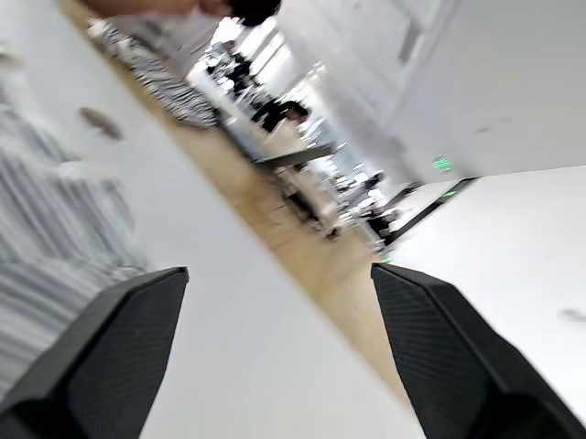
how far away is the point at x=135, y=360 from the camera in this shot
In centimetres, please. Depth: 6.9 cm.
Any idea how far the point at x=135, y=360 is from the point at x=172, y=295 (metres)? roughly 0.025 m
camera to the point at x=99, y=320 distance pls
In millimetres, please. The point at x=99, y=320 sits about 61 mm away.
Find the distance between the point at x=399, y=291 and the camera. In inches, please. 3.3 in or so.
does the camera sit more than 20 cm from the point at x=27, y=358 no
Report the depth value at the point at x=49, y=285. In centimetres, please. I'd estimate 14.0 cm.
